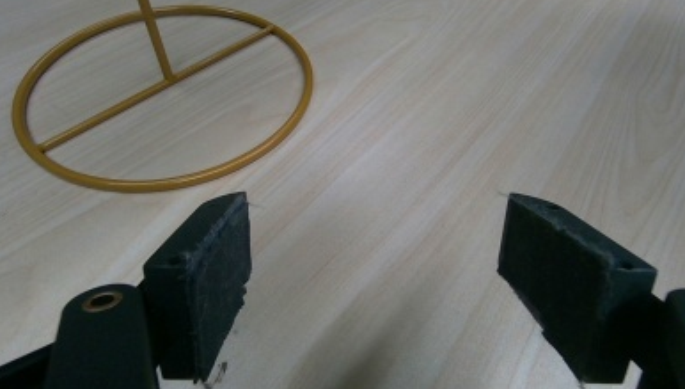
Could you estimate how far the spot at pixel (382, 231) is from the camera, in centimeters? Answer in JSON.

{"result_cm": 17.4}

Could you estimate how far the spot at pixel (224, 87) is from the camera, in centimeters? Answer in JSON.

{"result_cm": 22.6}

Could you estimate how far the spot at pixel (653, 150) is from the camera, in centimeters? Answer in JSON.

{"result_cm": 21.3}

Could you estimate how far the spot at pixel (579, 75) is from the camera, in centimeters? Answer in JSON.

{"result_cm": 25.1}

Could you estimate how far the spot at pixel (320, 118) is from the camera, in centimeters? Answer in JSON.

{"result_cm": 21.5}

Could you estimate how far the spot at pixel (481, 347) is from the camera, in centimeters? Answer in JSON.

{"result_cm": 14.5}

